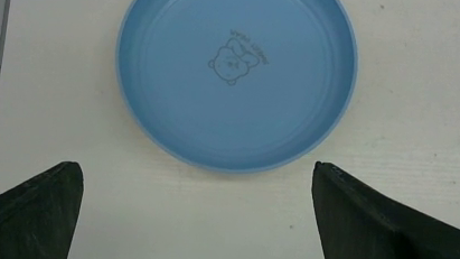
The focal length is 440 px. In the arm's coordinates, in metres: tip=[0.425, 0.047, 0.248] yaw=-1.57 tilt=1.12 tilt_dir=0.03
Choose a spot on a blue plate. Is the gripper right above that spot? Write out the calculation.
Blue plate: pixel (237, 61)
Going straight down, the gripper lands at: (225, 206)
Error right in the image ≈ 0.014 m
Error up in the image ≈ 0.127 m
Image right, in the arm's axes = (cos(yaw), sin(yaw)) = (cos(-1.57), sin(-1.57)) = (0.001, -1.000)
Image up, in the arm's axes = (-sin(yaw), cos(yaw)) = (1.000, 0.001)
Move = error right × image right + error up × image up = 0.014 × (0.001, -1.000) + 0.127 × (1.000, 0.001) = (0.127, -0.014) m
Target = tip + move = (0.425, 0.047) + (0.127, -0.014) = (0.552, 0.033) m
Length of the move = √(0.127² + (-0.014)²) = 0.128 m
Lined up (within 0.02 m)? 0.128 ≥ 0.02, so no
